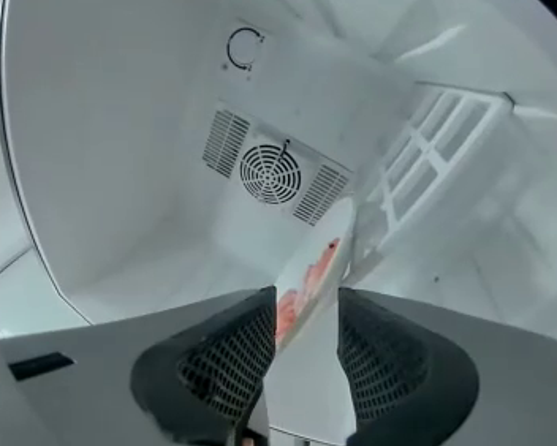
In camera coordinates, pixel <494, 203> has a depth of 210 millimetres.
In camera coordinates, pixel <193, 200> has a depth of 369 millimetres.
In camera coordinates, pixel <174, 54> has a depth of 198 millimetres.
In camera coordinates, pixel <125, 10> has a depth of 120 millimetres.
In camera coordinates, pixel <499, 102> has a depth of 57 millimetres.
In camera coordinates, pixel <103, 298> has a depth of 276 millimetres.
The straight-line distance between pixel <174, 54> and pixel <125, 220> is 214 millimetres.
